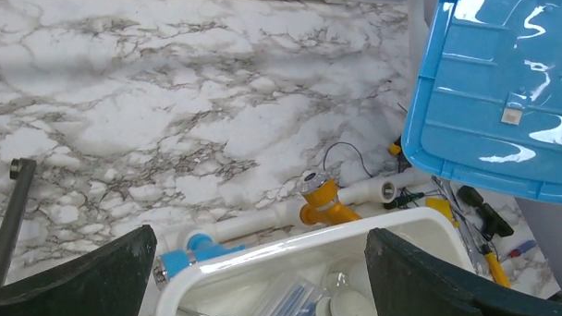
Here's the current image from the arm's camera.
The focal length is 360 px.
If the lid at (489,125) and the dark rod at (22,168) exchange spots in this image, where does the dark rod at (22,168) sit relative to the lid at (489,125), left or right?
A: left
B: right
B: right
If this photo were flipped top-to-bottom, which side of the lid at (489,125) would the dark rod at (22,168) be on: left or right?
A: right
B: left
B: left
